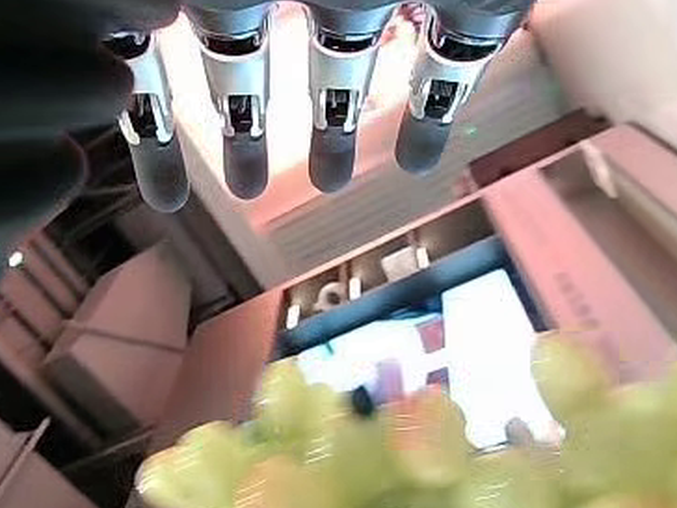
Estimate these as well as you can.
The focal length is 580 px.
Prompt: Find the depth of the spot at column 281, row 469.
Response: 0.161 m

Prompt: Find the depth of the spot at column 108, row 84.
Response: 0.066 m

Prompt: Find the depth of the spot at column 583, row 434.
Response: 0.152 m

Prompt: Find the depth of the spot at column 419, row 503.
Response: 0.158 m

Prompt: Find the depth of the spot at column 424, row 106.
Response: 0.166 m

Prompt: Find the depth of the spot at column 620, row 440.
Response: 0.147 m

